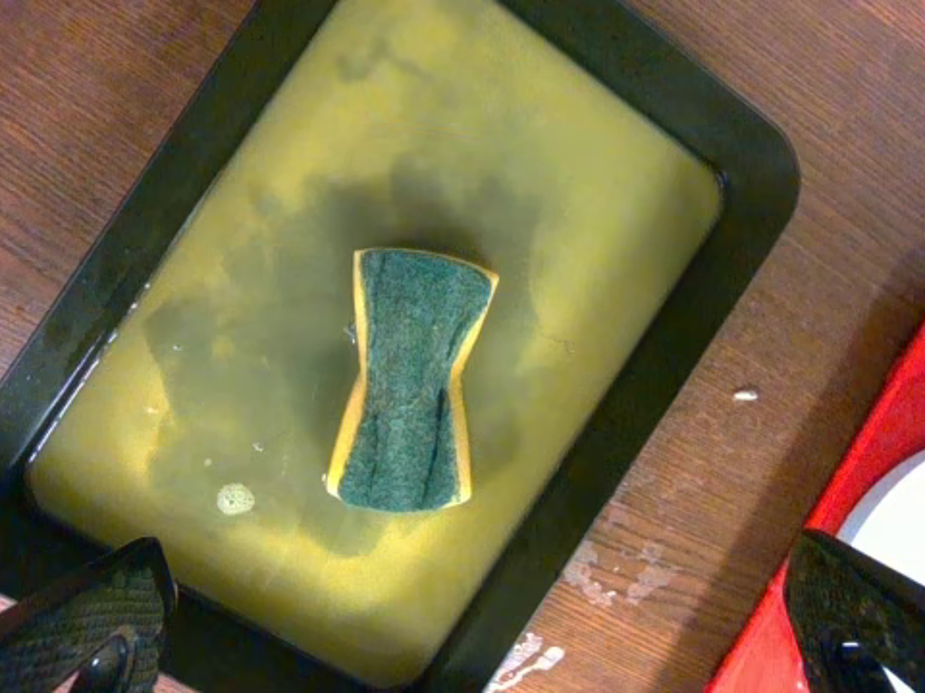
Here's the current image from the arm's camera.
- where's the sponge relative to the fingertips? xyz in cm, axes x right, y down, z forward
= (-2.9, 1.0, 12.2)
